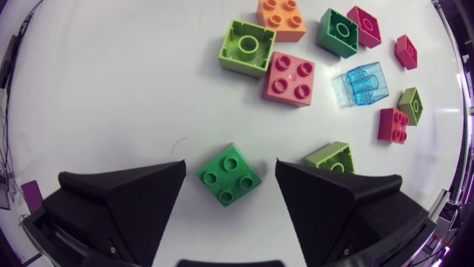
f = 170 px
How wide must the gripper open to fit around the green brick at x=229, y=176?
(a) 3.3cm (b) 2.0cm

a

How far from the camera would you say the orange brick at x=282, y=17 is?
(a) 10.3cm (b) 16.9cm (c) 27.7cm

a

